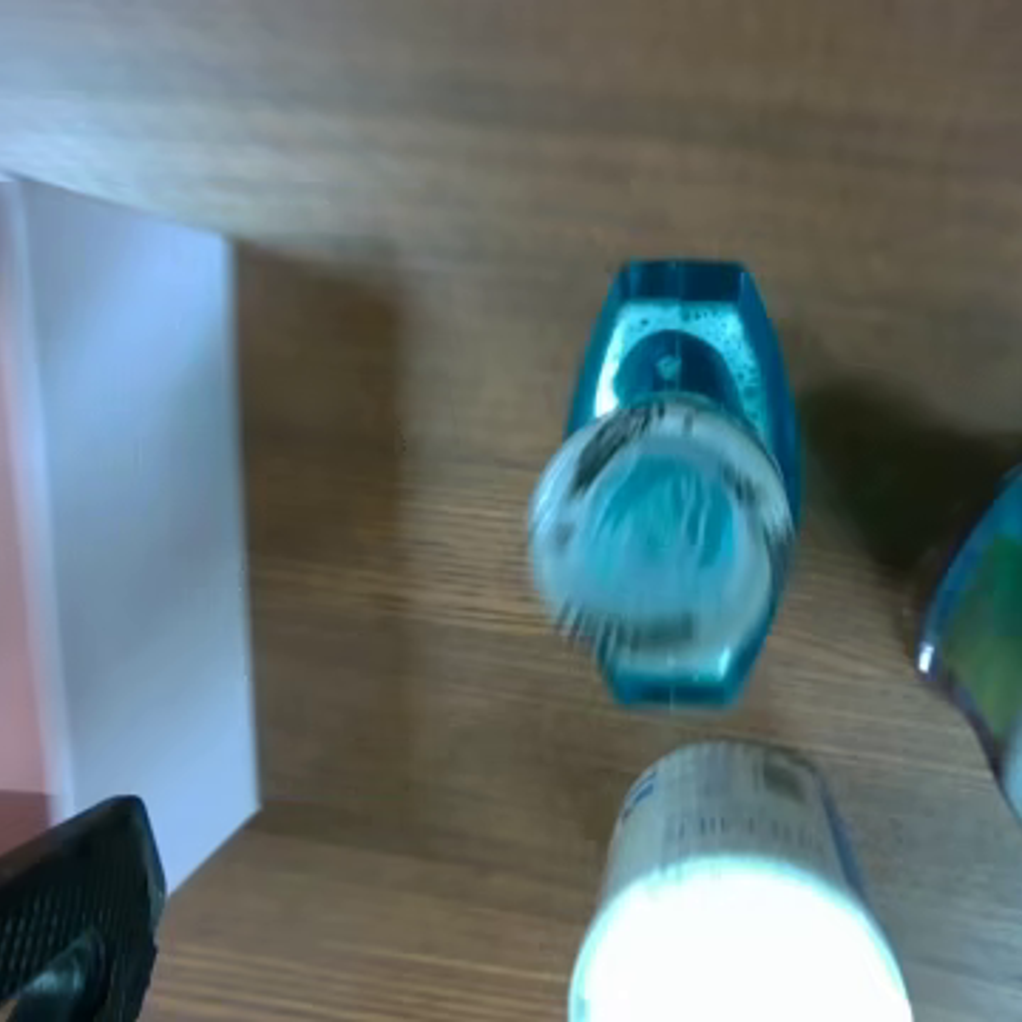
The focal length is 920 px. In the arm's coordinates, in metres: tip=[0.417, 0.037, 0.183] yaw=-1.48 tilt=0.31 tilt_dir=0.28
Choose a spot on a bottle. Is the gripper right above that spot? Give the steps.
Bottle: pixel (665, 506)
Where the gripper would land: (662, 542)
Error right in the picture ≈ 0.004 m
Error up in the picture ≈ 0.033 m
Picture right, in the arm's axes = (cos(yaw), sin(yaw)) = (cos(-1.48), sin(-1.48)) = (0.091, -0.996)
Picture up, in the arm's axes = (-sin(yaw), cos(yaw)) = (0.996, 0.091)
Move = error right × picture right + error up × picture up = 0.004 × (0.091, -0.996) + 0.033 × (0.996, 0.091) = (0.033, -0.001) m
Target = tip + move = (0.417, 0.037) + (0.033, -0.001) = (0.450, 0.036) m
Distance to move = √(0.033² + (-0.001)²) = 0.033 m
Lined up (within 0.02 m)? 0.033 ≥ 0.02, so no
